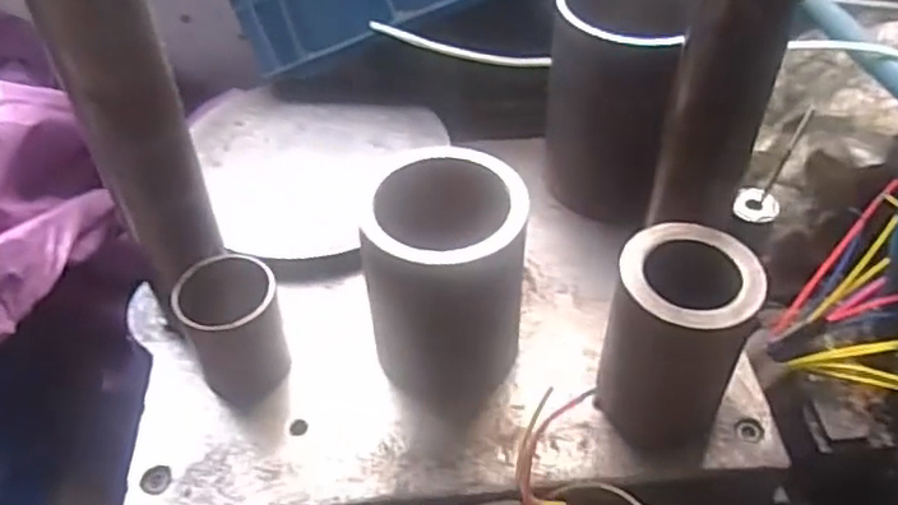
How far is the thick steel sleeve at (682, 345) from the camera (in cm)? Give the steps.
Endpoints: (699, 224), (655, 450)
Physical size: about 15.7 cm
Apparent size = sqrt((699 - 655)^2 + (450 - 224)^2) = 230 px
Focal length: about 790 px
Distance from the camera = focal length * physical size / apparent size = 790 * 15.7 / 230 = 53.9 cm
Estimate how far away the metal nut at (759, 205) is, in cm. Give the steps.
Endpoints: (733, 205), (780, 205)
Physical size: about 3.7 cm
Apparent size = 780 - 733 = 47 px
Distance from the camera = focal length * physical size / apparent size = 790 * 3.7 / 47 = 62.2 cm
